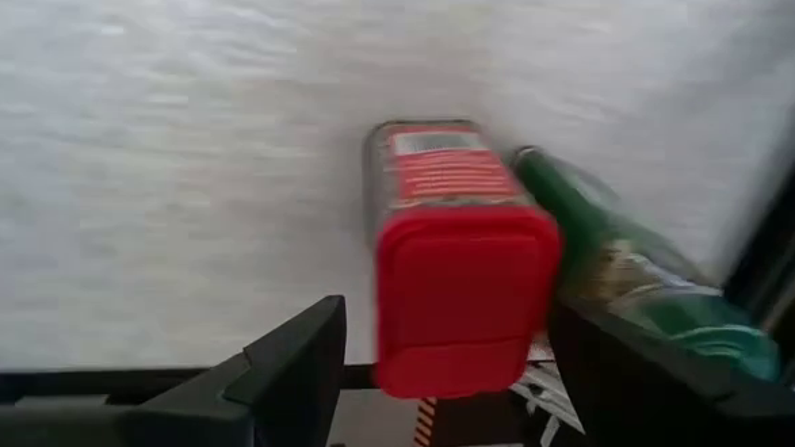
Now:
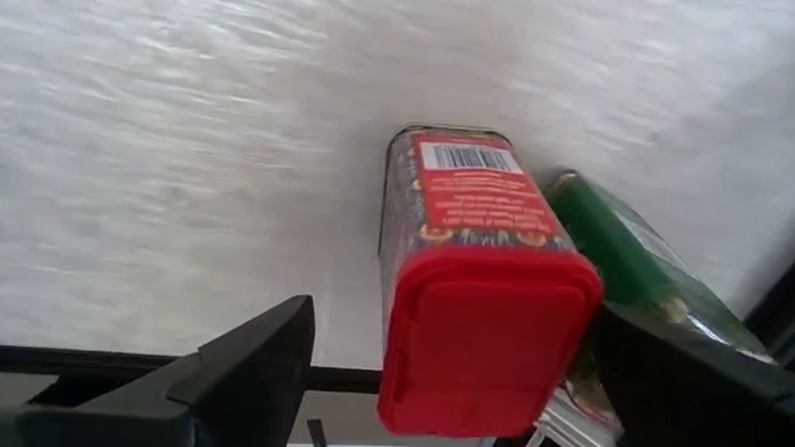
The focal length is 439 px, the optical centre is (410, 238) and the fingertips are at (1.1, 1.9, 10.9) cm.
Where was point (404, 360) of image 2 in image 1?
[389, 321]
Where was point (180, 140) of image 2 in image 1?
[175, 158]
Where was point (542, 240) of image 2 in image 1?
[502, 200]
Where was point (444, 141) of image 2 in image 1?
[416, 131]
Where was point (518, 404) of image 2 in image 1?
[501, 355]
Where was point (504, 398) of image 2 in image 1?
[487, 351]
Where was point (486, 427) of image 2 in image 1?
[475, 383]
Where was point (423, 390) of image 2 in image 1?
[411, 350]
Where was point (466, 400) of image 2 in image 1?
[452, 355]
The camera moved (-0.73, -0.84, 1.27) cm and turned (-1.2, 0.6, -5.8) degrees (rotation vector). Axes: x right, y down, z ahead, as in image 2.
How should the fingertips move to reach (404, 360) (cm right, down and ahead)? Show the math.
In image 1: (389, 321)
Lens distortion: small
Without the rotation = (389, 321) rotated by (1.2, -0.6, 5.8) degrees = (377, 309)
Shift in y = 309 - 360 = -51 px
Pixels from centre = 309 - 238 = 71 px
Depth = (focal length × move down - pixels from centre × move ahead) / shift = (439 × (-0.84) - 71 × 1.27) / (-51) = (-368.76 - 90.17) / (-51) = -458.93 / (-51) = 9.0 cm
Right of the camera = (x - centre x) × depth / focal length = (404 - 410) × 9.0 / 439 = -0.1 cm
Down from the camera = (y - centre y) × depth / focal length = (360 - 238) × 9.0 / 439 = 2.5 cm
Offset = (right, down, depth) - fingertips = (-0.1, 2.5, 9.0) - (1.1, 1.9, 10.9) = (-1.2, 0.6, -1.9) cm
Between the fingers? yes
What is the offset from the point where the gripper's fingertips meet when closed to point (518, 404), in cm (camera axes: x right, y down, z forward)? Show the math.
In image 1: (501, 355)
Lens distortion: small
Without the rotation = (501, 355) rotated by (1.2, -0.6, 5.8) degrees = (484, 353)
Shift in y = 353 - 404 = -51 px
Pixels from centre = 353 - 238 = 115 px
Depth = (focal length × move down - pixels from centre × move ahead) / shift = (439 × (-0.84) - 115 × 1.27) / (-51) = (-368.76 - 146.05) / (-51) = -514.81 / (-51) = 10.1 cm
Right of the camera = (x - centre x) × depth / focal length = (518 - 410) × 10.1 / 439 = 2.5 cm
Down from the camera = (y - centre y) × depth / focal length = (404 - 238) × 10.1 / 439 = 3.8 cm
Offset = (right, down, depth) - fingertips = (2.5, 3.8, 10.1) - (1.1, 1.9, 10.9) = (1.4, 1.9, -0.8) cm
Between the fingers? maybe
